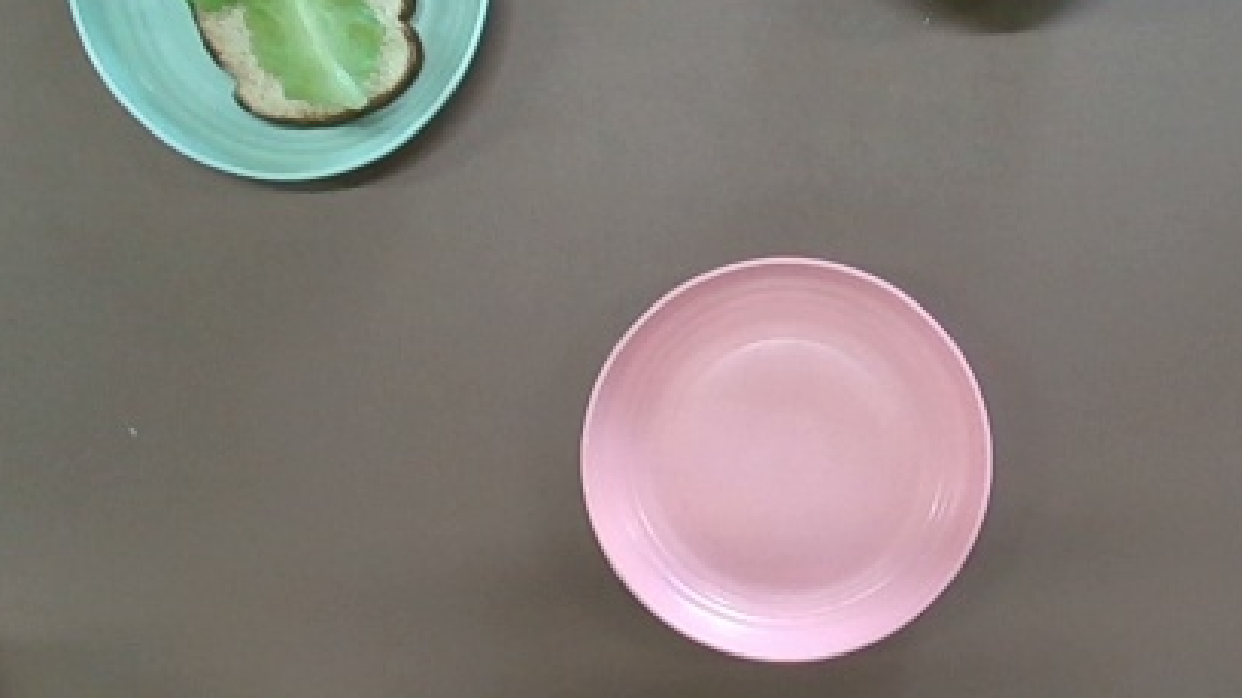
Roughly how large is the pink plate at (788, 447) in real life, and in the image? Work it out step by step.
Real span ~ 19.6 cm
Edge pixels: (584, 459), (991, 459)
Span in pixels = 991 - 584 = 407 px
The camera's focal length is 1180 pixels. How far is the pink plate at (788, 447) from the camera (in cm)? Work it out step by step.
Distance from the camera = focal length * real span / span in pixels = 1180 * 19.6 / 407 = 56.8 cm
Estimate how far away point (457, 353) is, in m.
0.587
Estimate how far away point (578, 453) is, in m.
0.594
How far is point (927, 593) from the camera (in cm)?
57.0
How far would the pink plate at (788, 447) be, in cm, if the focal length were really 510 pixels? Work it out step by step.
Distance from the camera = focal length * real span / span in pixels = 510 * 19.6 / 407 = 24.6 cm
